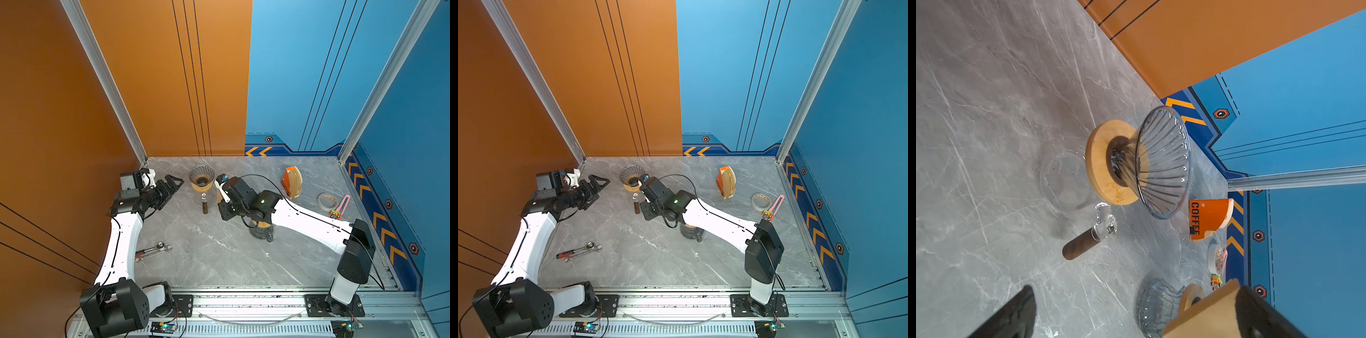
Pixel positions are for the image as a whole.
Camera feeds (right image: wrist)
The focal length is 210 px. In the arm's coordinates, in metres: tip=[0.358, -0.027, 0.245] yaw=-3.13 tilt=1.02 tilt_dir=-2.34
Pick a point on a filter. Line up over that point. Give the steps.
Filter: pixel (1204, 322)
Where the gripper would land: (984, 251)
Offset right in the image ≈ 0.147 m
Offset up in the image ≈ -0.064 m
Image right, in the arm's axes = (cos(yaw), sin(yaw)) = (cos(-3.13), sin(-3.13)) = (-1.000, -0.012)
Image up, in the arm's axes = (-sin(yaw), cos(yaw)) = (0.012, -1.000)
Move = offset right * image right + offset up * image up = 0.147 * (-1.000, -0.012) + (-0.064) * (0.012, -1.000) = (-0.148, 0.062) m
New position = tip + move = (0.358, -0.027) + (-0.148, 0.062) = (0.210, 0.035) m
Distance to move = sqrt((-0.148)^2 + 0.062^2) = 0.160 m
Lined up to begin with (within 0.02 m)? 0.160 >= 0.02, so no
